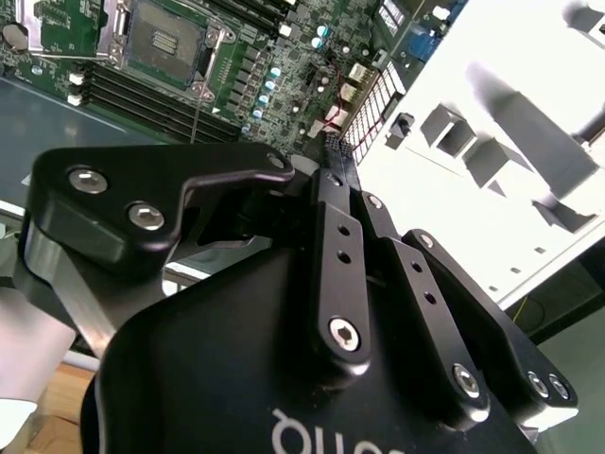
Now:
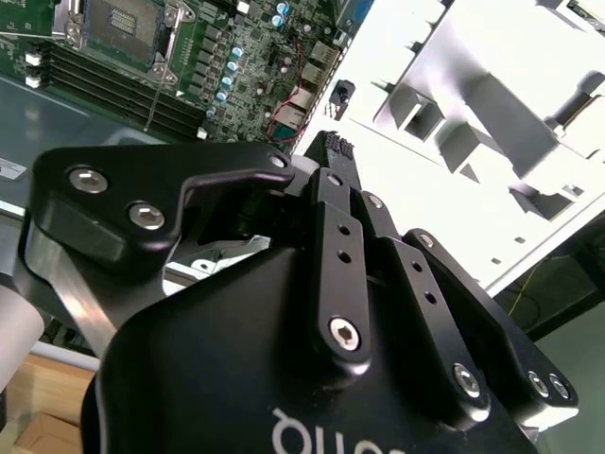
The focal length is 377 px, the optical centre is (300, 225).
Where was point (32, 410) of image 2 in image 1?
[44, 414]
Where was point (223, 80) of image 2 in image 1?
[260, 98]
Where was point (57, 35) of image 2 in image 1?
[100, 56]
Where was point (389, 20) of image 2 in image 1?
[454, 59]
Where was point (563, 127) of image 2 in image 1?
[589, 143]
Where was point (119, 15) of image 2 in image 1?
[161, 36]
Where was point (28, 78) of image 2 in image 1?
[70, 97]
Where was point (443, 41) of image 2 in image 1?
[475, 61]
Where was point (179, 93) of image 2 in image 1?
[215, 110]
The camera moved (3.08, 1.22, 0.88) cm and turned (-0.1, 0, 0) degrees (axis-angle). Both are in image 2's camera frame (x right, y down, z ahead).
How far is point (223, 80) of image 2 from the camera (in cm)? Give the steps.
Match in image 1: (260, 98)
Lens distortion: small
With the camera's turn undone = (260, 98) rotated by (0.1, 0, 0) degrees = (260, 97)
Disparity in x = 260 - 223 = 37 px
Pixels from centre = 260 - 300 = -40 px
Depth = (focal length * move right - pixels from centre * move ahead) / disparity = (377 * 3.08 - (-40) * 0.88) / 37 = (1161.16 - (-35.2)) / 37 = 1196.36 / 37 = 32.3 cm
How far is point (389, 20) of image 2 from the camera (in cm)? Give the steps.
Match in image 1: (454, 59)
Lens distortion: small
With the camera's turn undone = (454, 59) rotated by (0.1, 0, 0) degrees = (454, 58)
Disparity in x = 454 - 389 = 65 px
Pixels from centre = 454 - 300 = 154 px
Depth = (focal length * move right - pixels from centre * move ahead) / disparity = (377 * 3.08 - 154 * 0.88) / 65 = (1161.16 - 135.52) / 65 = 1025.64 / 65 = 15.8 cm
